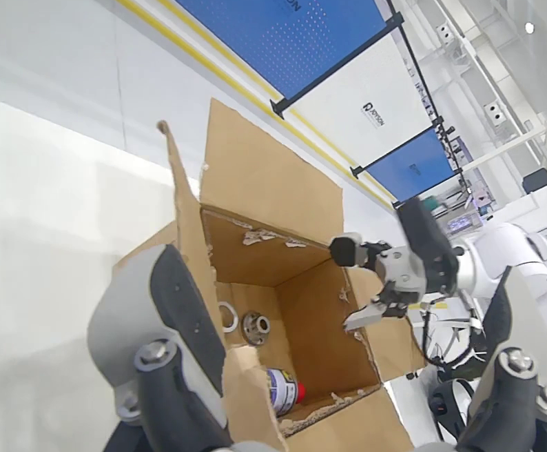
- I'd like the distance from the camera to the spot at (18, 331). (in feet)
= 1.1
- How far away does the spot at (517, 48) sit from the point where this was shot? (in feet)
= 20.6
- Could you check which is nearer to the camera, the spot at (16, 103) or the spot at (379, 81)?
= spot at (16, 103)
- Which one is less deep in the scene, the spot at (314, 157) or the spot at (167, 32)?
= spot at (167, 32)
- What's the z-distance of the spot at (370, 12) from the camera? (in feet)
= 7.0
- Find the distance between the spot at (18, 331) and the spot at (370, 12). (in feet)
= 8.2
